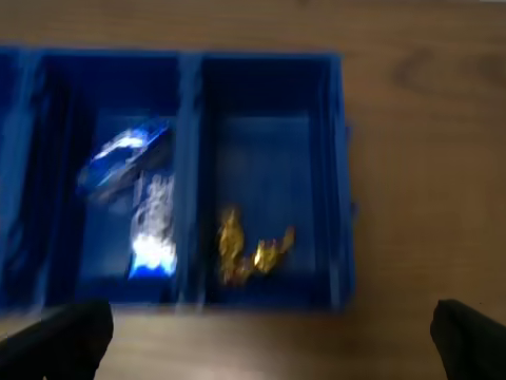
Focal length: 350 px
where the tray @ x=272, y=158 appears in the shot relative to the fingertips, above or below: above
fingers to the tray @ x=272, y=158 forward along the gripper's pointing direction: 19.2 cm
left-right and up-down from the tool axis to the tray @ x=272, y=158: 0.6 cm to the left / 3.7 cm down
